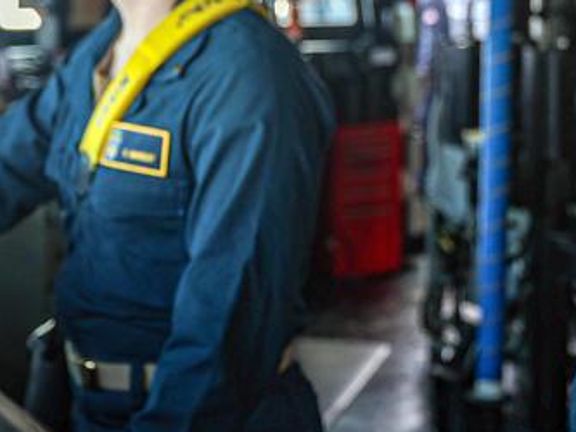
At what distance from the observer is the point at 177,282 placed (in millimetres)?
2323

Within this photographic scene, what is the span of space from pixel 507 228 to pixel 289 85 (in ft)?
8.02

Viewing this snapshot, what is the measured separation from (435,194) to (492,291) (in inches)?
30.7

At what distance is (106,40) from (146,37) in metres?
0.24

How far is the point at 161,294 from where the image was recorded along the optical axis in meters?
2.32

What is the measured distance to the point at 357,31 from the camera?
906 cm

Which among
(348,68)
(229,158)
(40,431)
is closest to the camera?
(40,431)

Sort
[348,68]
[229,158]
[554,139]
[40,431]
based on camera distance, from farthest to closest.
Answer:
[348,68] > [554,139] > [229,158] > [40,431]

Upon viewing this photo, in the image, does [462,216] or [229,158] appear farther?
[462,216]

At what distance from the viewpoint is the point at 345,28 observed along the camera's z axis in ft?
29.6

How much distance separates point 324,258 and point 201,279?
5291 mm

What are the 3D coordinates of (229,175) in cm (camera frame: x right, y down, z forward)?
(-10, -7, 219)

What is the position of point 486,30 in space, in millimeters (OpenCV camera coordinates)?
(722, -675, 4426)

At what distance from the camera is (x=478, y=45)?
488 centimetres

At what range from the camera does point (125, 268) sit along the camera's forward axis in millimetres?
2325

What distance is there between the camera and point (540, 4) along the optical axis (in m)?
4.57

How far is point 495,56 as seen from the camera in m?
4.44

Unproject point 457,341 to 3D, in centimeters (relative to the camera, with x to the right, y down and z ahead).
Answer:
(66, 49, 485)

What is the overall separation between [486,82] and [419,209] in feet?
13.0

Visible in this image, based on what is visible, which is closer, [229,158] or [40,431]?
[40,431]

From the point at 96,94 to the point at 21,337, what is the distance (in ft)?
6.19

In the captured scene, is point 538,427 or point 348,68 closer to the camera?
point 538,427

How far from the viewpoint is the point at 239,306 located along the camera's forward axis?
2.12 m
